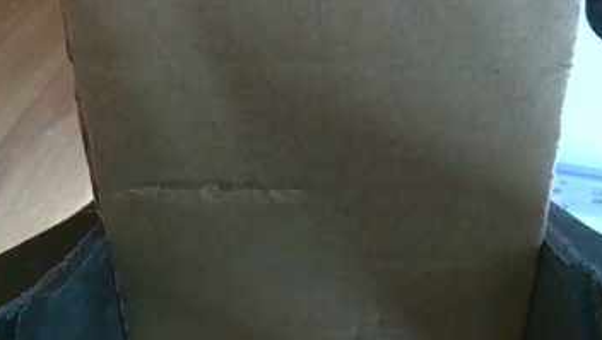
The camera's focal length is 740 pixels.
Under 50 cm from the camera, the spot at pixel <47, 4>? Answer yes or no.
Yes
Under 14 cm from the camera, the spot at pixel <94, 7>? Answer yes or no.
Yes
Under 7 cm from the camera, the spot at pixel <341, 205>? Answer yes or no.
No
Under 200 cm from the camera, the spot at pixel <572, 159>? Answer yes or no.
Yes
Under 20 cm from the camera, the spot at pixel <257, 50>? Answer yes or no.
Yes
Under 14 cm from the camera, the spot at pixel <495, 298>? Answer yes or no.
Yes
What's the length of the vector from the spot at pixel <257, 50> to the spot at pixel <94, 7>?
It comes to 1.8 cm.
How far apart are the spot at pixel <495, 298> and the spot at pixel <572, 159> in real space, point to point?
approx 85.6 cm
